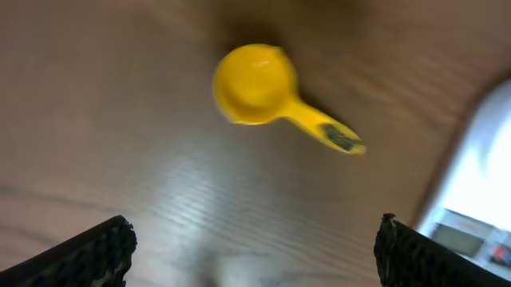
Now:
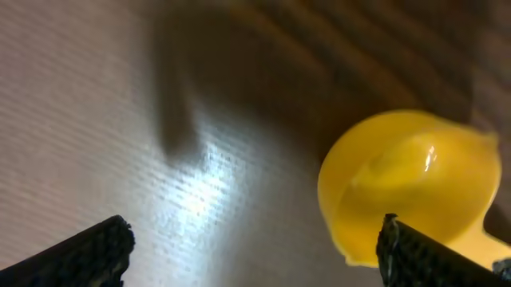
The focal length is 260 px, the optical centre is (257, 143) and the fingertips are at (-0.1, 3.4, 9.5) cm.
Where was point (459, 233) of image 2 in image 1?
[283, 105]
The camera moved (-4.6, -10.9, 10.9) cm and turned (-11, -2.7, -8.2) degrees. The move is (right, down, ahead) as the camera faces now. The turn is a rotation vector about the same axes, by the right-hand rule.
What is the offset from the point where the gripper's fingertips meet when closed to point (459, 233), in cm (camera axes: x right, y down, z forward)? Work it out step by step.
In image 1: (283, 105)
Lens distortion: small
Without the rotation = (283, 105) rotated by (11, 2.7, 8.2) degrees = (306, 57)
Shift in y = 57 - 233 = -176 px
Pixels from centre = 57 - 143 = -86 px
Depth = (focal length * move down - pixels from centre * move ahead) / shift = (260 * (-10.9) - (-86) * 10.9) / (-176) = (-2834 - (-937.4)) / (-176) = -1896.6 / (-176) = 10.8 cm
Right of the camera = (x - centre x) * depth / focal length = (459 - 257) * 10.8 / 260 = 8.4 cm
Down from the camera = (y - centre y) * depth / focal length = (233 - 143) * 10.8 / 260 = 3.7 cm
From the fingertips = (right, down, depth) - fingertips = (8.4, 3.7, 10.8) - (-0.1, 3.4, 9.5) = (8.5, 0.3, 1.3) cm
Would closing now pinch that exact spot? no
